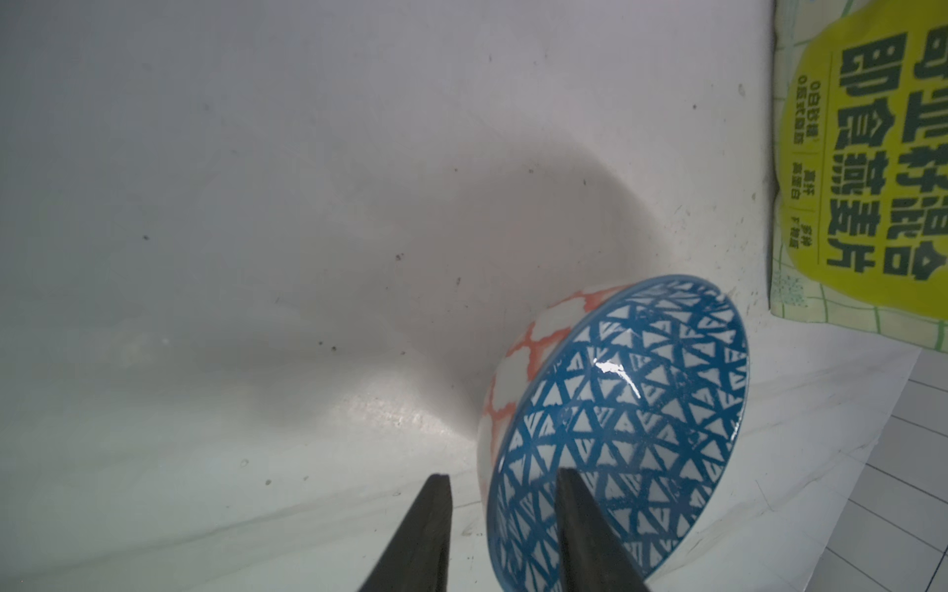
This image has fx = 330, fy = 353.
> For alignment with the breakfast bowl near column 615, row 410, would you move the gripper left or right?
right
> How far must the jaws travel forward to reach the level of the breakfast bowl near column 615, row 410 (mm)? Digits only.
59
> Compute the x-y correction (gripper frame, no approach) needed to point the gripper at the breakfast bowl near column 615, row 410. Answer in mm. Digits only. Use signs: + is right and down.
[64, 32]
